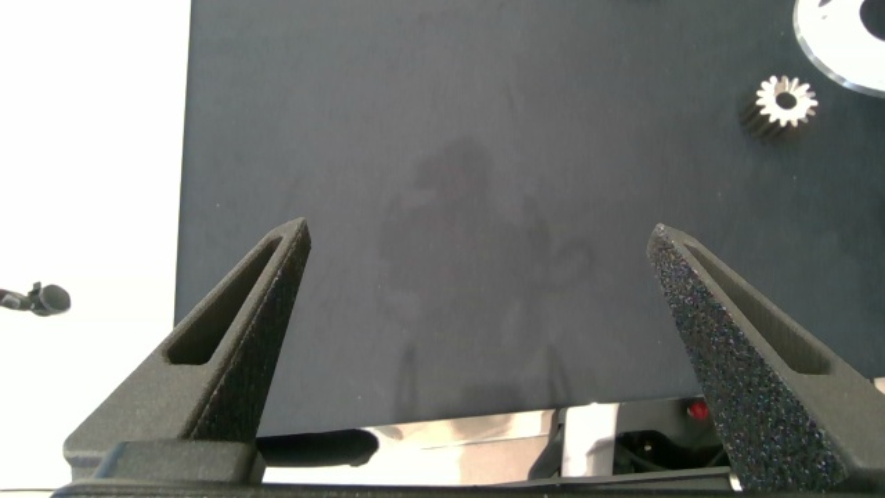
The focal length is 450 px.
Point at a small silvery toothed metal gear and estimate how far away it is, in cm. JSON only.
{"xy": [784, 104], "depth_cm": 34.0}
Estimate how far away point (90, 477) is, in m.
0.060
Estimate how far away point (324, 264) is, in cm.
36.2
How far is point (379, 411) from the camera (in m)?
0.332
